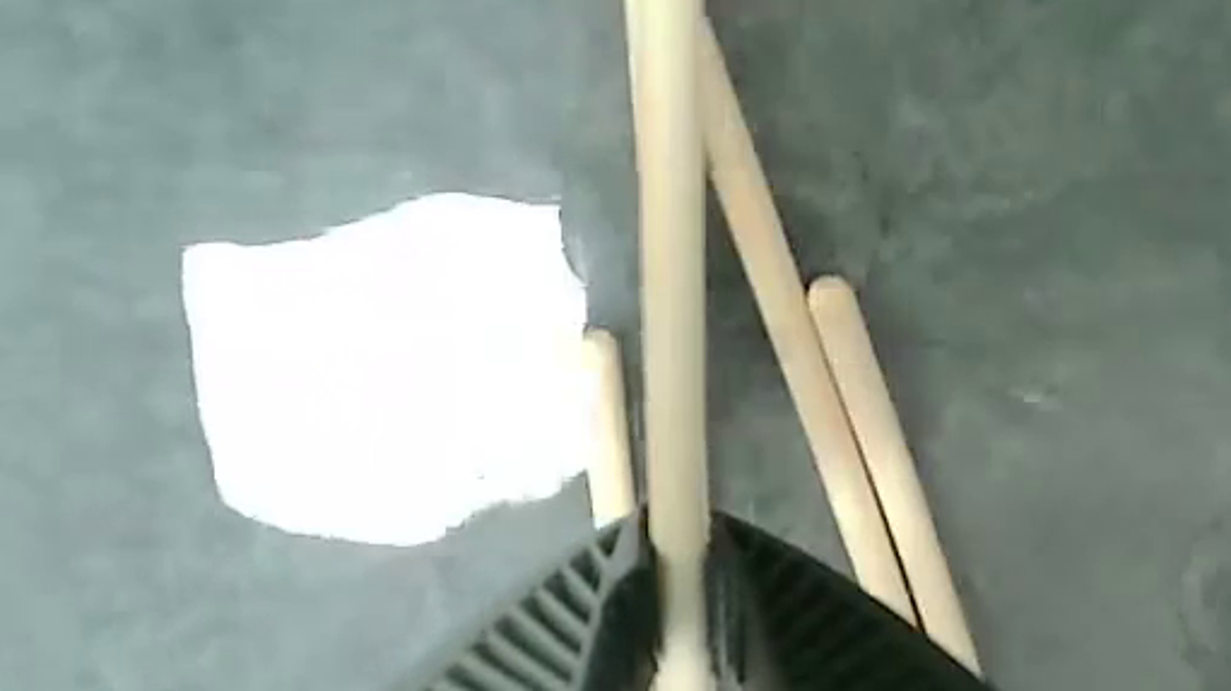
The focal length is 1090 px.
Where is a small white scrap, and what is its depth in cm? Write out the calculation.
Position in the image: (393, 388)
Opposite edges: (201, 417), (578, 338)
Size in the image = √((578 - 201)² + (417 - 338)²) = 385 px
True size ≈ 5.1 cm
Depth = focal length × true size / size in the image = 1090 × 5.1 / 385 = 14.4 cm
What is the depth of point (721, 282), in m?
0.14
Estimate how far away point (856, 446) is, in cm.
14.5
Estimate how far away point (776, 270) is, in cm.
13.4
